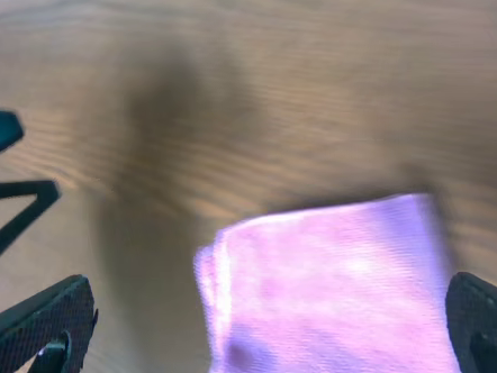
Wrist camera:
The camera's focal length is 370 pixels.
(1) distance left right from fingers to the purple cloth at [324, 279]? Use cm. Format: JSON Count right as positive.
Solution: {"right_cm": 3.6}
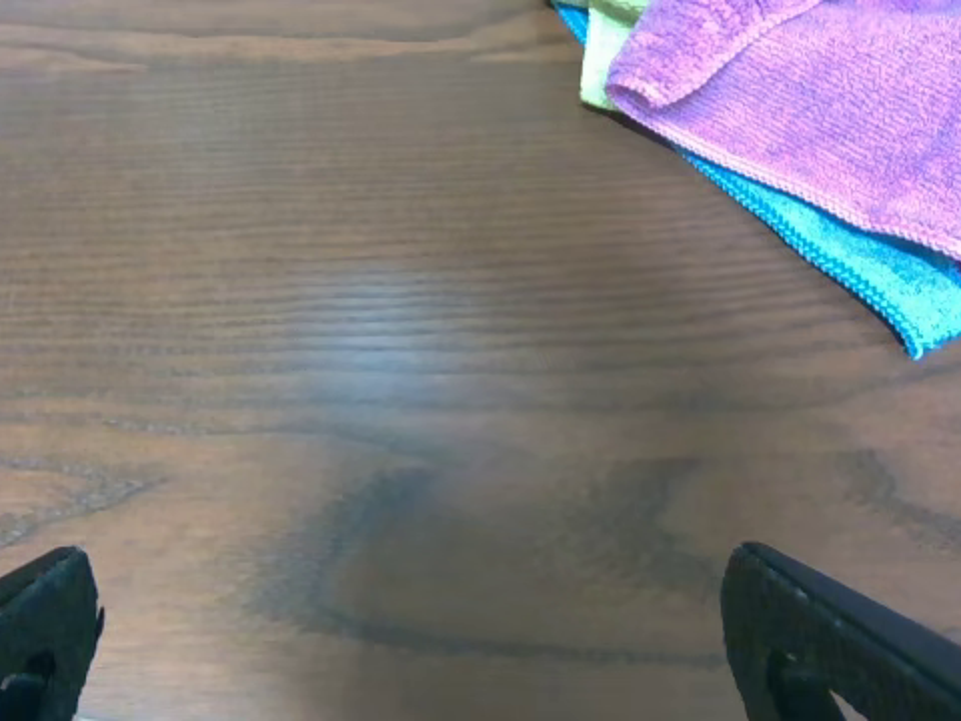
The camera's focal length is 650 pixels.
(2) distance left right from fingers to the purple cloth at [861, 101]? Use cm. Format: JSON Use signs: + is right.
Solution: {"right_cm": 15.2}
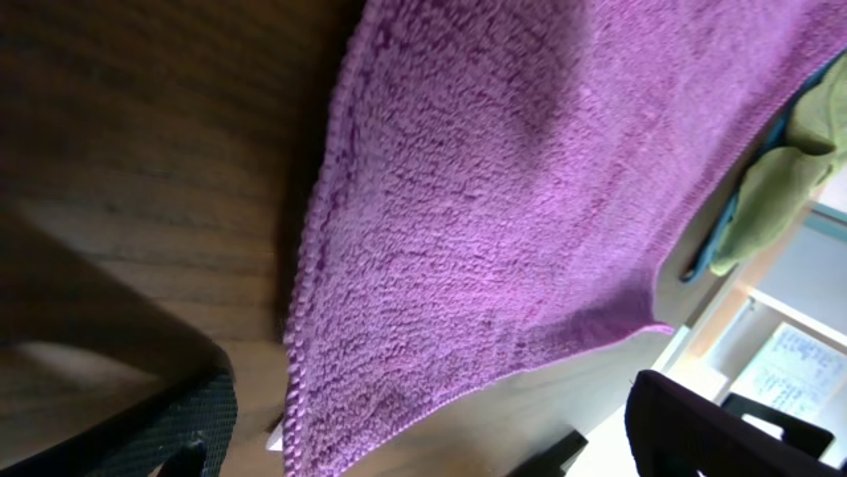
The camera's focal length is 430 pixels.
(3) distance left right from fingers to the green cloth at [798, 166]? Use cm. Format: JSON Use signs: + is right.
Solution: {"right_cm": 32.4}
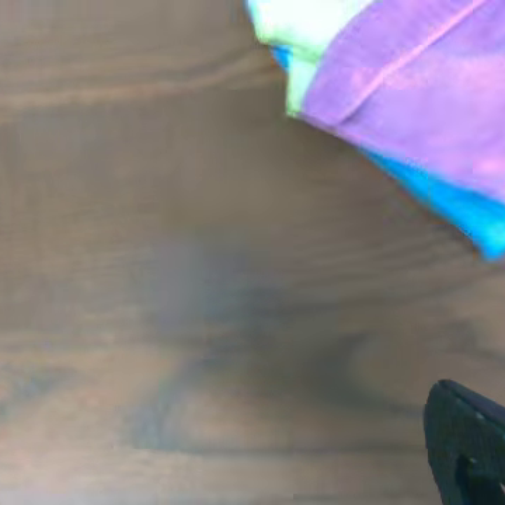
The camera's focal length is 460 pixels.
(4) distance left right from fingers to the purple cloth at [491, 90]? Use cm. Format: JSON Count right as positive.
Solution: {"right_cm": 15.7}
